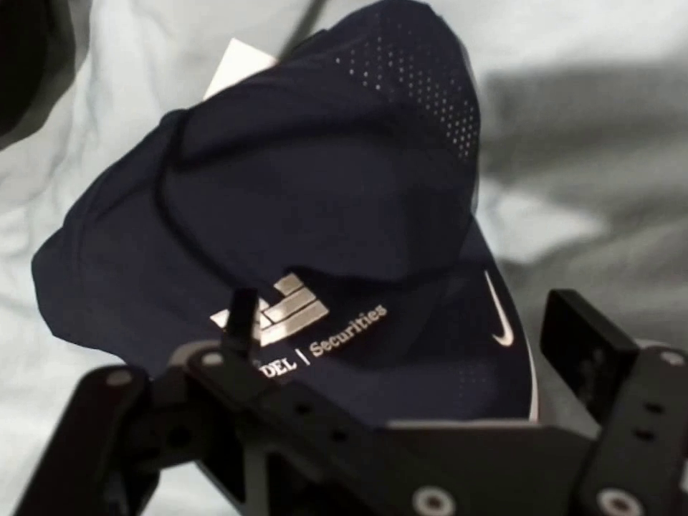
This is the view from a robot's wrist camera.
further back: point [641, 324] or point [191, 81] = point [191, 81]
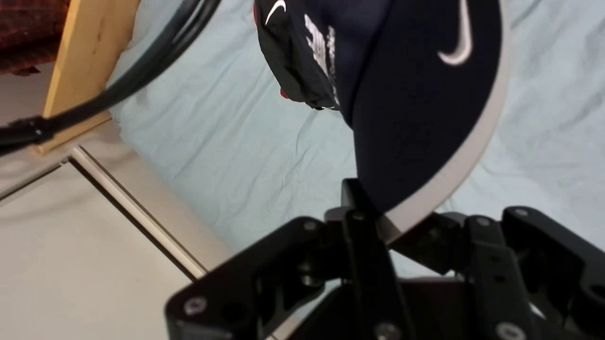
further back: point [97, 265] or point [128, 34] = point [97, 265]
